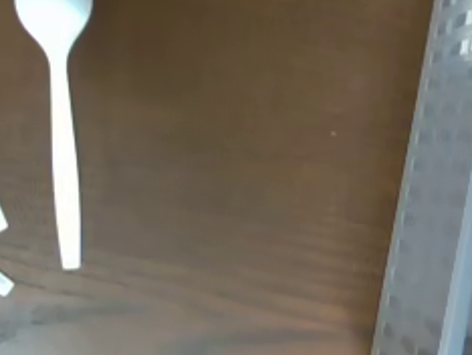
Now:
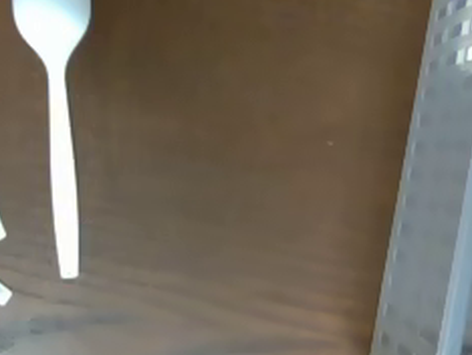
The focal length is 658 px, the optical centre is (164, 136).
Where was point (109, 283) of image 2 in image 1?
[111, 273]
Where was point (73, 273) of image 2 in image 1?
[75, 264]
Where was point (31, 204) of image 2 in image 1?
[32, 195]
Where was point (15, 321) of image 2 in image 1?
[16, 312]
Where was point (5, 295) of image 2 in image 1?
[6, 286]
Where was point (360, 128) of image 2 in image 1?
[362, 118]
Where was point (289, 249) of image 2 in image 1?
[291, 240]
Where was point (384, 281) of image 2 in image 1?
[386, 272]
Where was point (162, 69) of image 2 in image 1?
[164, 59]
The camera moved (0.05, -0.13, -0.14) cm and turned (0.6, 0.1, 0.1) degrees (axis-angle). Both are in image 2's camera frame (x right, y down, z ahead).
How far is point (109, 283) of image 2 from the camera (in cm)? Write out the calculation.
Same point in image 1: (111, 273)
Lens distortion: small
With the camera's turn undone = (111, 273) rotated by (-0.6, -0.1, -0.1) degrees = (110, 280)
Parallax in y = 280 - 283 = -3 px, too small to triangulate
Estimated depth ≈ 31.9 cm
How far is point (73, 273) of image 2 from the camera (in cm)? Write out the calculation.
Same point in image 1: (75, 264)
Lens distortion: small
With the camera's turn undone = (75, 264) rotated by (-0.6, -0.1, -0.1) degrees = (74, 271)
Parallax in y = 271 - 273 = -2 px, too small to triangulate
Estimated depth ≈ 31.8 cm
